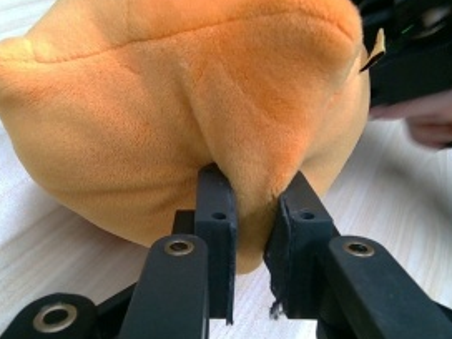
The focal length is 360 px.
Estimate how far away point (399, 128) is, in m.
0.343
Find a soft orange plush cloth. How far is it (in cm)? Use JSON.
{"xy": [175, 72], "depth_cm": 10.4}
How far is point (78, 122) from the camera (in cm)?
9.3
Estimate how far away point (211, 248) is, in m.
0.078
